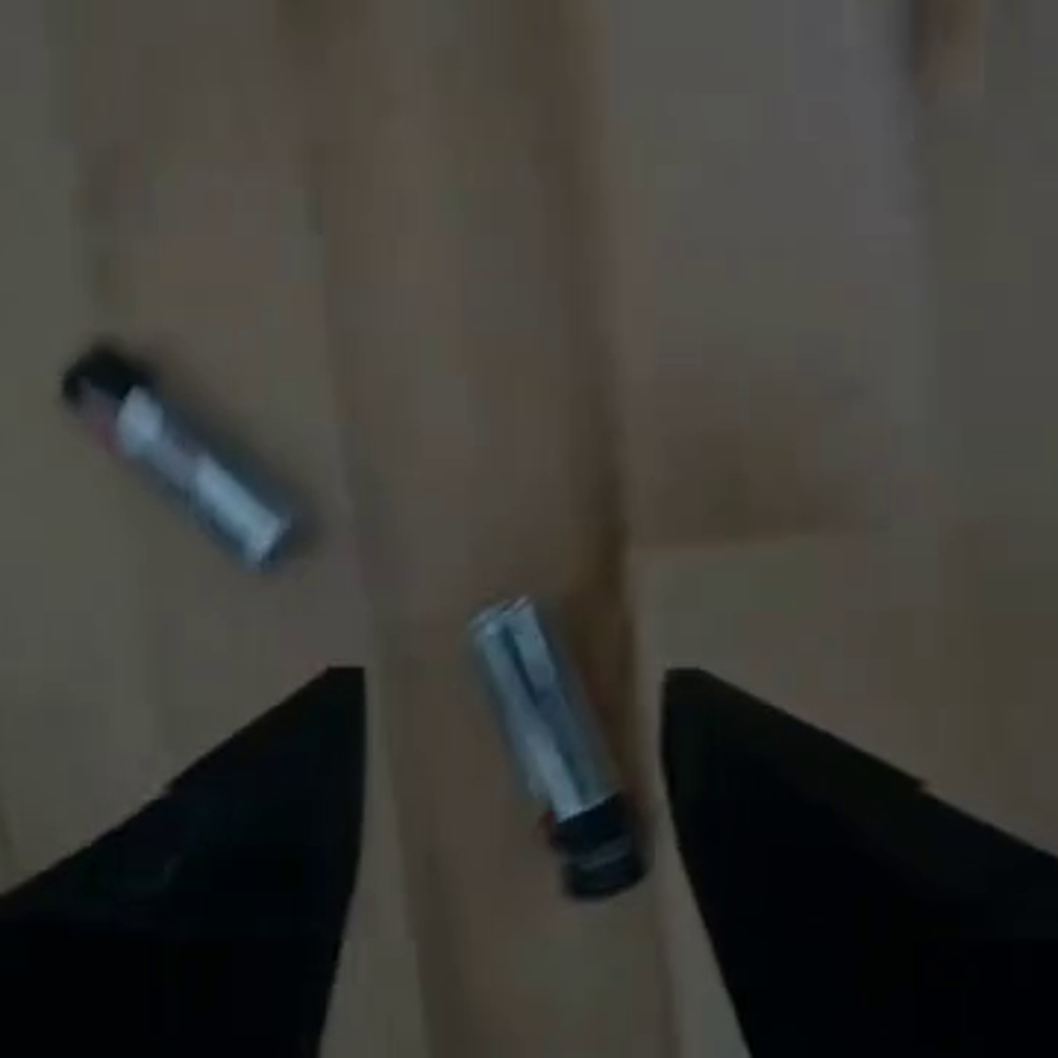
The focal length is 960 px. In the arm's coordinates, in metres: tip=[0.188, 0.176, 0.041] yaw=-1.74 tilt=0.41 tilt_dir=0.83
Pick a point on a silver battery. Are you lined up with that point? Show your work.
Silver battery: at (545, 745)
Spot straight below the gripper: (593, 615)
Offset right in the picture ≈ -0.005 m
Offset up in the picture ≈ -0.018 m
Picture right, in the arm's axes = (cos(yaw), sin(yaw)) = (cos(-1.74), sin(-1.74)) = (-0.168, -0.986)
Picture up, in the arm's axes = (-sin(yaw), cos(yaw)) = (0.986, -0.168)
Move = offset right * picture right + offset up * picture up = -0.005 * (-0.168, -0.986) + (-0.018) * (0.986, -0.168) = (-0.017, 0.008) m
Goal = tip + move = (0.188, 0.176) + (-0.017, 0.008) = (0.171, 0.184) m
Distance to move = sqrt((-0.017)^2 + 0.008^2) = 0.019 m
Lined up (within 0.02 m)? 0.019 < 0.02, so yes
